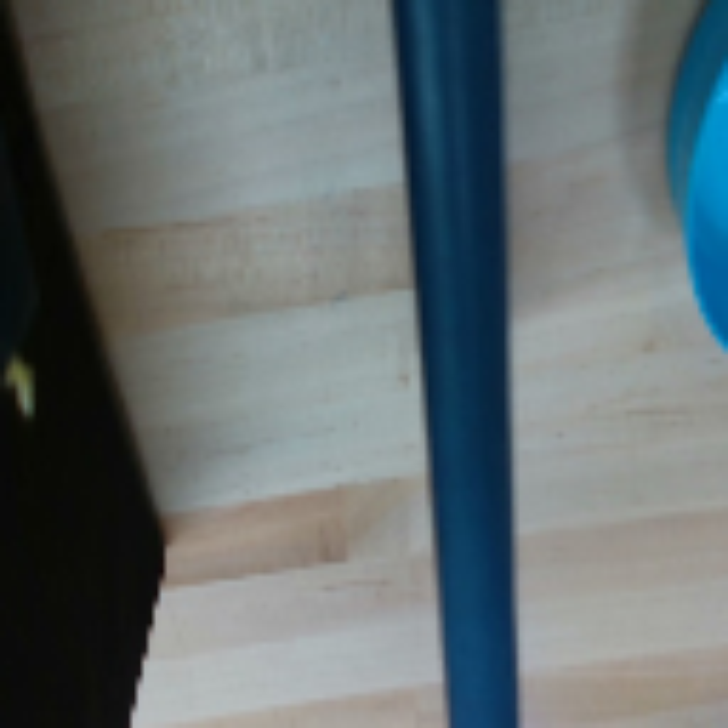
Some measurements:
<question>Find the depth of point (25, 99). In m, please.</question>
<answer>0.272</answer>
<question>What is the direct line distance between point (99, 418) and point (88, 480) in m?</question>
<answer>0.024</answer>
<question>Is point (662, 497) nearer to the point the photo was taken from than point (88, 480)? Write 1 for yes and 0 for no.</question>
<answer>0</answer>
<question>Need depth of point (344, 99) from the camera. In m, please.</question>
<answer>0.275</answer>
